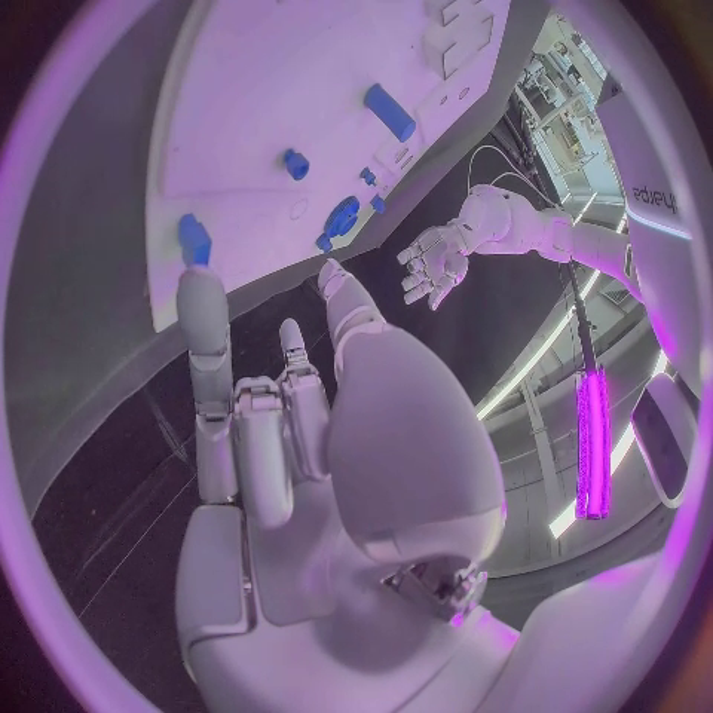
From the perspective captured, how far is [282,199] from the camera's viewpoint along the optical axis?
5.89 inches

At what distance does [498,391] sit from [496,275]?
1685 millimetres

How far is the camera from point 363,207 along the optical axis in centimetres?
31.8

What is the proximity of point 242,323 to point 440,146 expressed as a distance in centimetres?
84.7

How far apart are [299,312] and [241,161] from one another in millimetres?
928

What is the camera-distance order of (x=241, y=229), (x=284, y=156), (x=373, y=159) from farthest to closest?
(x=373, y=159) → (x=241, y=229) → (x=284, y=156)

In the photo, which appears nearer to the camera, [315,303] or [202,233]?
[202,233]

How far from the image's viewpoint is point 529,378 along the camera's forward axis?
217.9 centimetres

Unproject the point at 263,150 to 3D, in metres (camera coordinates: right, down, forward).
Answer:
(-0.053, -0.102, 0.092)

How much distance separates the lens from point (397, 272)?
41.64 inches

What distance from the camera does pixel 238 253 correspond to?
0.520ft

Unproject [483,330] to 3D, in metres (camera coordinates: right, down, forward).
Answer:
(0.858, -0.130, 1.116)

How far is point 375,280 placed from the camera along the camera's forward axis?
3.567ft

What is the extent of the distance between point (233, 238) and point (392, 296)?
41.34 inches

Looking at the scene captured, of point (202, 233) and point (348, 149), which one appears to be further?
point (348, 149)

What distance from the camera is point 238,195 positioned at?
10.6 centimetres

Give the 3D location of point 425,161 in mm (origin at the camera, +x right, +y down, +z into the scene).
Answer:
(159, -326, 326)

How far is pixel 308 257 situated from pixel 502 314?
51.22 inches

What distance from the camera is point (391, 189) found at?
0.340 metres

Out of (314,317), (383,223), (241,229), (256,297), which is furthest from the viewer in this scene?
(314,317)

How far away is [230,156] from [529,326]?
166.6cm

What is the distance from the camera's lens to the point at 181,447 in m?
0.496

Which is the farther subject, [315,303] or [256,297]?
[315,303]
